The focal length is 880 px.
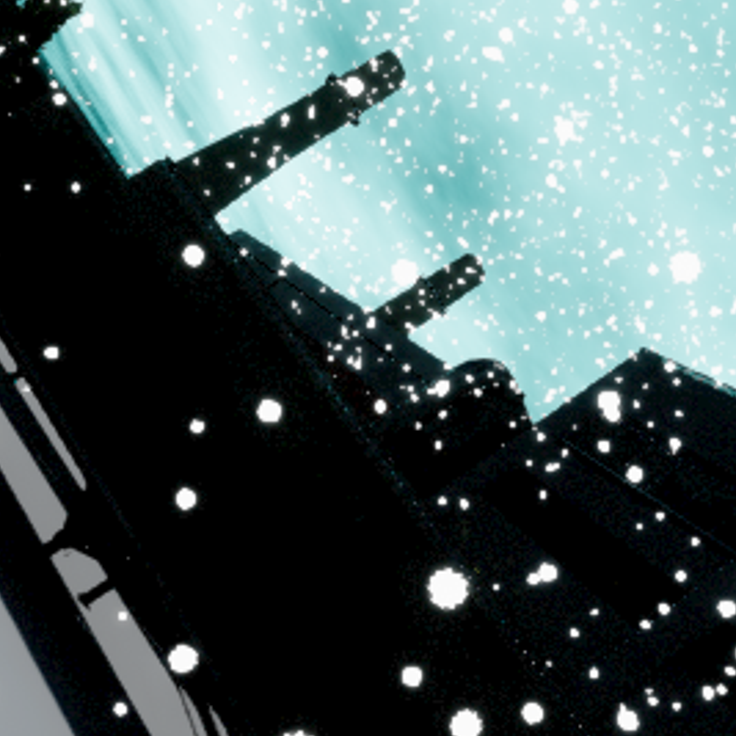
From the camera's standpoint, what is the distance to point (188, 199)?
1080 cm

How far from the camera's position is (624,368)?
27201 mm

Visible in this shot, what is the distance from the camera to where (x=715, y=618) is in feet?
62.1

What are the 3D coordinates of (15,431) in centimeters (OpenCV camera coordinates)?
(-611, 114, 1506)

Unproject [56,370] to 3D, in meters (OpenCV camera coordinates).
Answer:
(-3.57, 0.06, 9.99)

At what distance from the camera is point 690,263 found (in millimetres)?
2913

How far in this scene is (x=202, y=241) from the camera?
34.7 feet

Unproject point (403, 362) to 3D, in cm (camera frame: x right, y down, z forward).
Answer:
(129, -10, 3323)

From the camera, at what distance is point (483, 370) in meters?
28.6

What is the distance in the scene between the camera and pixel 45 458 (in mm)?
16047

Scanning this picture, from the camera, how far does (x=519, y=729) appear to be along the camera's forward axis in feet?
27.4

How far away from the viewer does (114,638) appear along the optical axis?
1240cm
